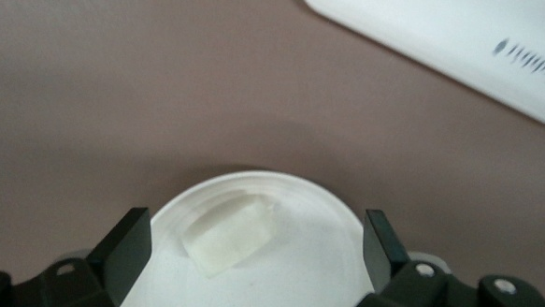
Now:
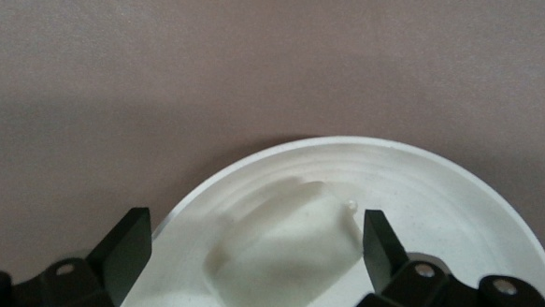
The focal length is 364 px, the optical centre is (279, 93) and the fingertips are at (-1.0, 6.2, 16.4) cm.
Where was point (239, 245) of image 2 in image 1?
[205, 227]
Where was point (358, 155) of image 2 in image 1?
[280, 182]
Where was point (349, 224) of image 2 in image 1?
[267, 219]
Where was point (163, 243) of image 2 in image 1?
[155, 225]
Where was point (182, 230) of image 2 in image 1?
[169, 216]
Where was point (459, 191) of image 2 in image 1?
[335, 207]
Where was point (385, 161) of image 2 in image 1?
[296, 187]
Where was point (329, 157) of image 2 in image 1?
[261, 180]
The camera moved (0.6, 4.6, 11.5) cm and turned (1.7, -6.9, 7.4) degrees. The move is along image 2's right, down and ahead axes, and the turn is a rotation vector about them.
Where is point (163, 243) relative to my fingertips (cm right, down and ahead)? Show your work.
Match in image 1: (155, 225)
Lens distortion: small
With the camera's turn undone = (155, 225) rotated by (-1.7, 6.9, -7.4) degrees = (219, 245)
Disparity in x = 219 − 163 = 56 px
Pixels from centre = 219 − 279 = -60 px
Depth = (focal length × move right − pixels from centre × move ahead) / disparity = (364 × 0.6 − (-60) × 11.5) / 56 = (218.4 − (-690)) / 56 = 908.4 / 56 = 16.2 cm
Right of the camera = (x − centre x) × depth / focal length = (163 − 279) × 16.2 / 364 = -5.2 cm
Down from the camera = (y − centre y) × depth / focal length = (243 − 93) × 16.2 / 364 = 6.7 cm
Offset = (right, down, depth) − fingertips = (-5.2, 6.7, 16.2) − (-1.0, 6.2, 16.4) = (-4.2, 0.5, -0.2) cm
Between the fingers? maybe
